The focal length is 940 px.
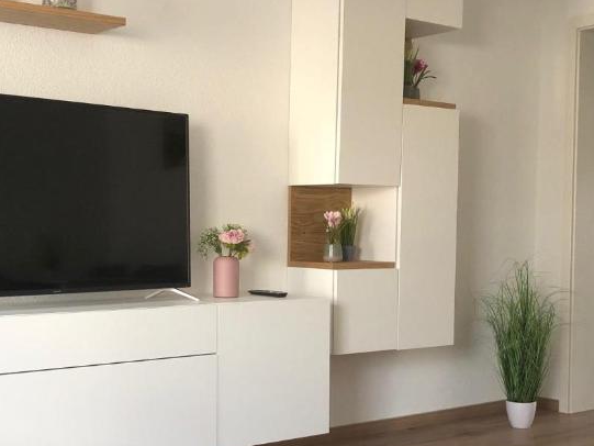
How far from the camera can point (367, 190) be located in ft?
14.2

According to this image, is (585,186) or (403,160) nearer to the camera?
(403,160)

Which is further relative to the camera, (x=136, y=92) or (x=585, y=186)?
(x=585, y=186)

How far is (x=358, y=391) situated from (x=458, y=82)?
1650 millimetres

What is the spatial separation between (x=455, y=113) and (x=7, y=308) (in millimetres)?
2229

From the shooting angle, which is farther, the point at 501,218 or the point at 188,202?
the point at 501,218

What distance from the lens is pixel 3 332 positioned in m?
2.91

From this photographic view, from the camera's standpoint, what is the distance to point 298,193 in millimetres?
4182

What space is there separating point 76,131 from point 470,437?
239 centimetres

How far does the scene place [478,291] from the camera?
4972 millimetres

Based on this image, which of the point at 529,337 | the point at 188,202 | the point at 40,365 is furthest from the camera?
the point at 529,337

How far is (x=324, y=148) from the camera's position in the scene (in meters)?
4.02

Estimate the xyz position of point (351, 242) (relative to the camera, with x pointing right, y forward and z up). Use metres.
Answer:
(0.24, 4.19, -0.09)

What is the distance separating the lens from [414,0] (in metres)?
4.23

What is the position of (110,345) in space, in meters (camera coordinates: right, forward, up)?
(-0.63, 3.15, -0.42)

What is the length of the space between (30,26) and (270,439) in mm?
1789

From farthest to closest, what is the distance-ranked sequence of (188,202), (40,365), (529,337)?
(529,337)
(188,202)
(40,365)

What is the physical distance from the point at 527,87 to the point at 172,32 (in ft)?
7.32

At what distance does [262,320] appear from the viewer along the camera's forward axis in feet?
11.8

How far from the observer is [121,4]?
3651 millimetres

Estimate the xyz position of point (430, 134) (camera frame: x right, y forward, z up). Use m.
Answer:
(0.60, 4.29, 0.40)

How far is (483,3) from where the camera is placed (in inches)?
196

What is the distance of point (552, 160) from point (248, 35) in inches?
78.9
